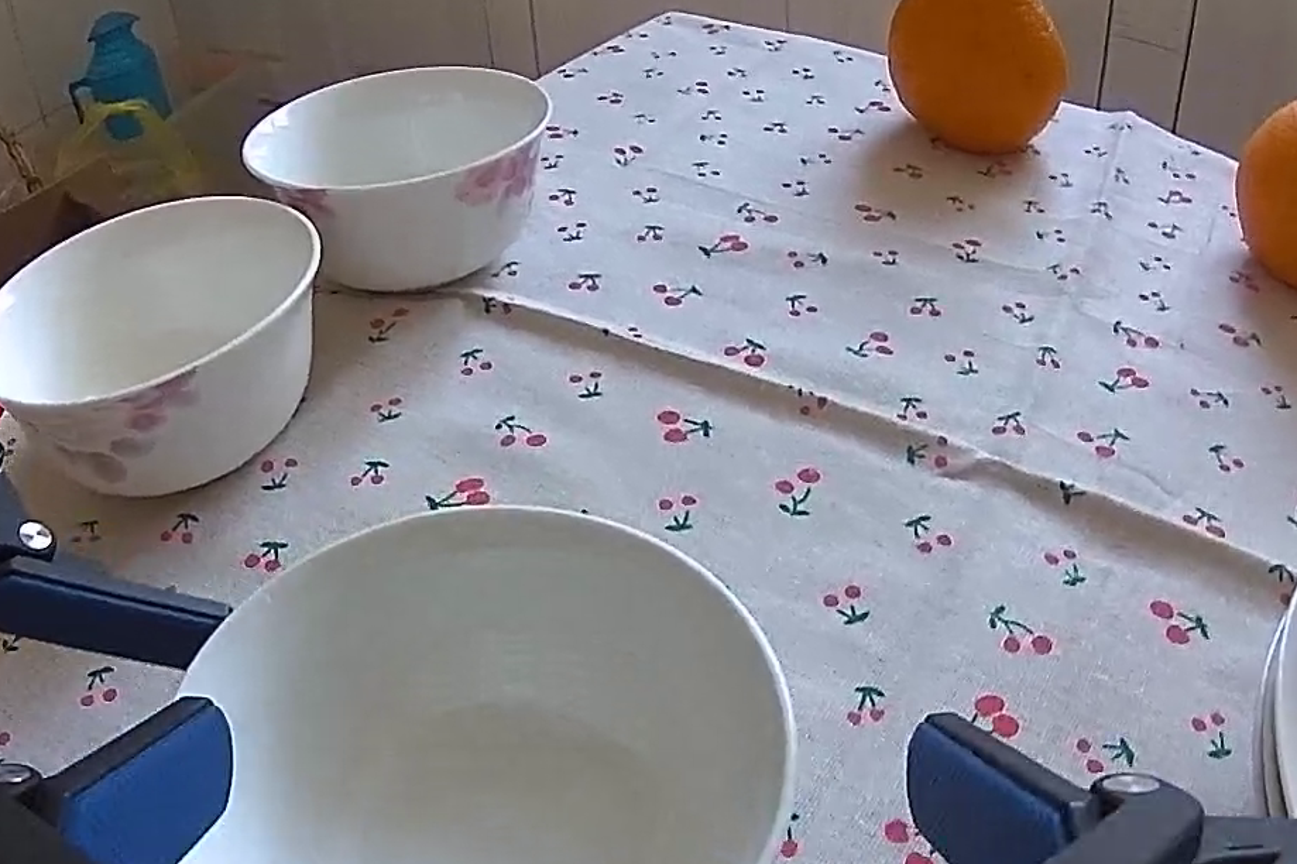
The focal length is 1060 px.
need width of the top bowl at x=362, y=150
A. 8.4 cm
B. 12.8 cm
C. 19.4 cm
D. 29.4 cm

A.

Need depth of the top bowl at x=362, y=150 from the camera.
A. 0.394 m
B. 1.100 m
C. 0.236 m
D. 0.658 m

A.

